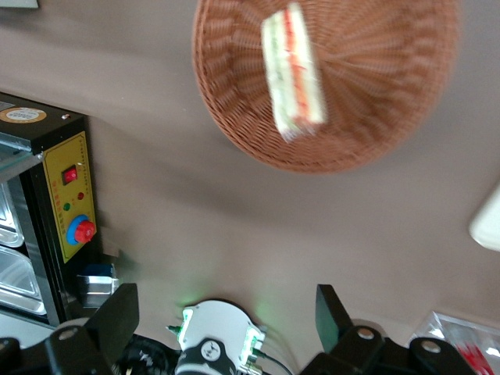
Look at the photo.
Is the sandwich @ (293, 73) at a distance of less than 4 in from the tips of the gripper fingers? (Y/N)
N
